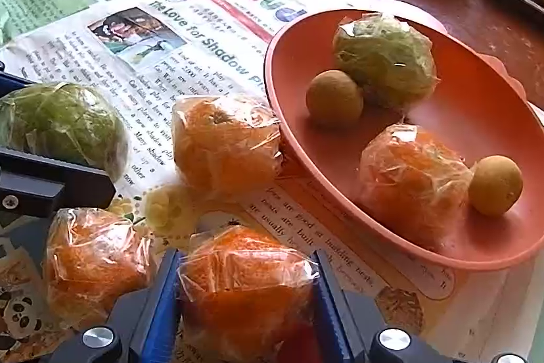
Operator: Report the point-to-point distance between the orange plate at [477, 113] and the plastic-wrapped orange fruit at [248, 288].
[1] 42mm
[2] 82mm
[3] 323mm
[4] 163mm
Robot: [4] 163mm
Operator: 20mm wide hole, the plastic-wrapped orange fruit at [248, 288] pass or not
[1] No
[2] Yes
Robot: [1] No
